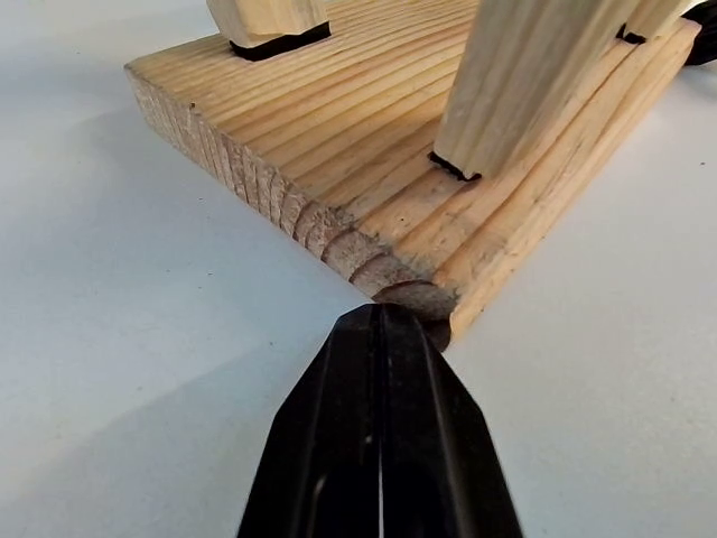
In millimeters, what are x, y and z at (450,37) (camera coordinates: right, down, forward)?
(36, -114, 154)

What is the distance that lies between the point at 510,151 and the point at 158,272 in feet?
0.378

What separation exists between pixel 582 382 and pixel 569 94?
0.259 ft

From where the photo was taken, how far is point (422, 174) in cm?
10.0

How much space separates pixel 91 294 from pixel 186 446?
2.41 inches

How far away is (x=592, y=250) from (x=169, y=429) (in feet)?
0.496

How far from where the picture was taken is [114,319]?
0.104 meters

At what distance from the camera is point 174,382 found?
0.312ft

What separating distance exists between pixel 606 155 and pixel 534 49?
4.21 inches

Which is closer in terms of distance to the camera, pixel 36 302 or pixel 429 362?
pixel 429 362

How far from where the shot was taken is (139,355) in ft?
0.323

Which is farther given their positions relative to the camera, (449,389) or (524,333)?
(524,333)

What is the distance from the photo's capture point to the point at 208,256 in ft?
0.395

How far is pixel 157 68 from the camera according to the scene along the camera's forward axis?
129 mm

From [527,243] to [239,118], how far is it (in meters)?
0.103

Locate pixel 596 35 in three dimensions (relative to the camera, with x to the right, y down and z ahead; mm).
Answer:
(46, -52, 68)

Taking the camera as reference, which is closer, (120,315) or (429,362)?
(429,362)

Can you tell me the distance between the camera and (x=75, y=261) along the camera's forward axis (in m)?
0.115

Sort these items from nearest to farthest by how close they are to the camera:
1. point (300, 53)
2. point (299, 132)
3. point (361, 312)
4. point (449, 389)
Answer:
point (449, 389) → point (361, 312) → point (299, 132) → point (300, 53)

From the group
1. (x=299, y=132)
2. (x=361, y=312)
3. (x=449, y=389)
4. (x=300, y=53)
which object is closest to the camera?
(x=449, y=389)

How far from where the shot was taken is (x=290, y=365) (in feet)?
0.327

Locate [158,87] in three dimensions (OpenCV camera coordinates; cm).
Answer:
(-7.6, -7.2, 12.1)

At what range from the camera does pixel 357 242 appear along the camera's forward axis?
0.295ft
